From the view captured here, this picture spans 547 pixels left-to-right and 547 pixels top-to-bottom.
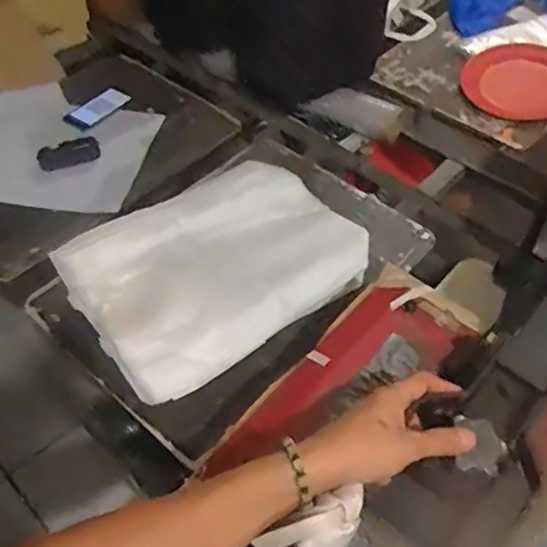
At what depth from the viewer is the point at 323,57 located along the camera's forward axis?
4.037 feet

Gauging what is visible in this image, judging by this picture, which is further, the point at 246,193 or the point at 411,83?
the point at 411,83

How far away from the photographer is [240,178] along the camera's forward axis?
96.5 cm

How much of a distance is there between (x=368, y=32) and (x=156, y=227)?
0.63 meters

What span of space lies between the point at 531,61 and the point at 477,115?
0.17 m

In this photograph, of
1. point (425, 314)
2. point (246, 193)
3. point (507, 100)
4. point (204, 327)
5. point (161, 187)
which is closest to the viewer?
point (425, 314)

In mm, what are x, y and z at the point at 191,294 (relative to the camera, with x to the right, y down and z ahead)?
(-116, 29, 840)

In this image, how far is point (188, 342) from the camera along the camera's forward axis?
786mm

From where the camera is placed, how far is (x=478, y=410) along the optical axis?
529mm

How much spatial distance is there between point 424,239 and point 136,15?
2.733 feet

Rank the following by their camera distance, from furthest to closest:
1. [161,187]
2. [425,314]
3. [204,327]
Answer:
[161,187] > [204,327] > [425,314]

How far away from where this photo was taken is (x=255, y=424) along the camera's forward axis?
24.94 inches

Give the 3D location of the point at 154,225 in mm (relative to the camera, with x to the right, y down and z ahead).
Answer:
(-184, -74, 909)

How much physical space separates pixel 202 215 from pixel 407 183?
399 millimetres

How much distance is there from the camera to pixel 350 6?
115.2cm

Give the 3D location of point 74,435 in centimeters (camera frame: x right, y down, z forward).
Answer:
(-49.5, 40.4, 146.8)

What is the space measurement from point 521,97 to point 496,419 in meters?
0.85

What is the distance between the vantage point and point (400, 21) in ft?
4.42

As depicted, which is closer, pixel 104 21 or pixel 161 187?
pixel 161 187

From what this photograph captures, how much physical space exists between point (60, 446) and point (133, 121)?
82.8 cm

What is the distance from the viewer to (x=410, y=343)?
0.65m

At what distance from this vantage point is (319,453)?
0.45 metres

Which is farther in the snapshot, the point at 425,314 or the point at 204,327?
the point at 204,327
